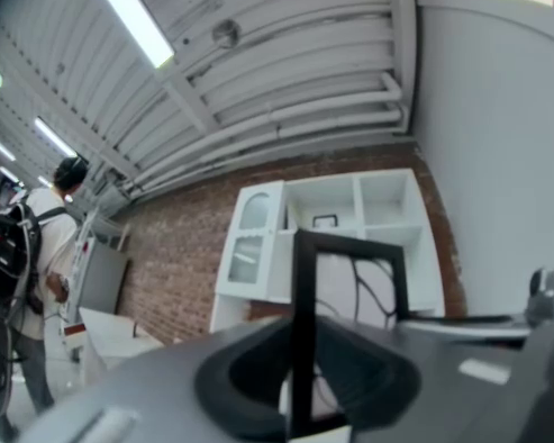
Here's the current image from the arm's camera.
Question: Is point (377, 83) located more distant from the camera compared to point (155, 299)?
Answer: No.

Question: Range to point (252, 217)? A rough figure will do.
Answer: 908 mm.

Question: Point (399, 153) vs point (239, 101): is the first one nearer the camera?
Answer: Yes.

